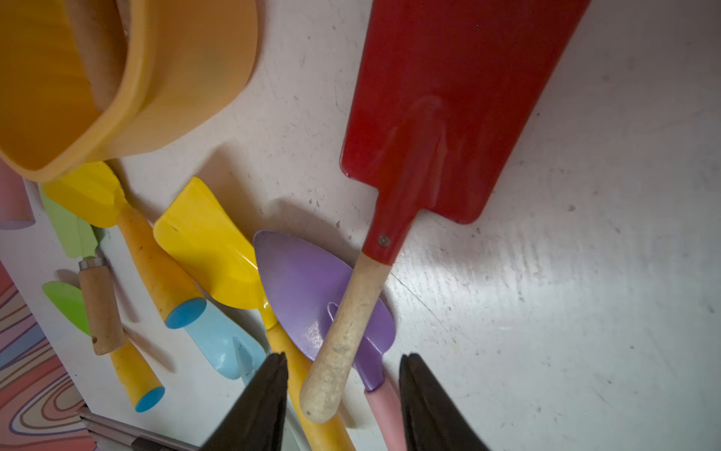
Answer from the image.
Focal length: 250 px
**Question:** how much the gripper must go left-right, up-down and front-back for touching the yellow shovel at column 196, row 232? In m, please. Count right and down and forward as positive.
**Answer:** (-0.104, -0.008, 0.087)

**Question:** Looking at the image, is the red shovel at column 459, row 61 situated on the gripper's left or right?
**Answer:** right

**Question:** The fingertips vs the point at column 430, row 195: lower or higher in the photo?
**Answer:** lower

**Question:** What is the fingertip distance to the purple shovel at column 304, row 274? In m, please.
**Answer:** 0.063

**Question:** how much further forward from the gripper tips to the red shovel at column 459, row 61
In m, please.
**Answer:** 0.048

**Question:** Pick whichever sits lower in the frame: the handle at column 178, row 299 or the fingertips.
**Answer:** the fingertips

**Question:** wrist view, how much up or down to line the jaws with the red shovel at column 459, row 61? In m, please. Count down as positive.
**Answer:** -0.097

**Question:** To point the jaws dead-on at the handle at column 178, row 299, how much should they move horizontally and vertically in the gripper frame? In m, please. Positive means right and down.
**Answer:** (-0.109, 0.023)

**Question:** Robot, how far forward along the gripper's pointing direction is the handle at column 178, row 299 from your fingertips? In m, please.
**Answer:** 0.060

